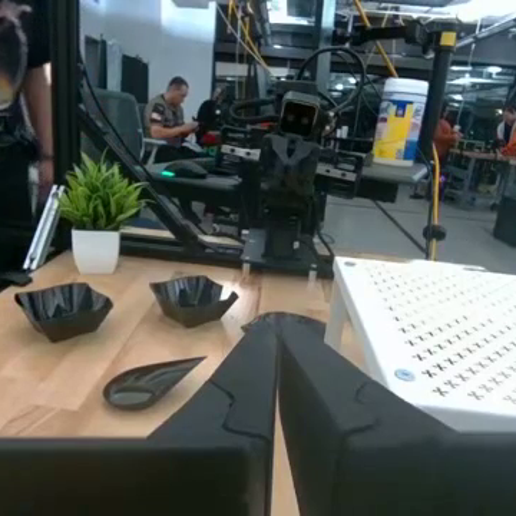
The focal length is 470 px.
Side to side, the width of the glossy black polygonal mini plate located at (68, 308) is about 8.5 centimetres.
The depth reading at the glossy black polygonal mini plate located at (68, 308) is 50.0 centimetres.
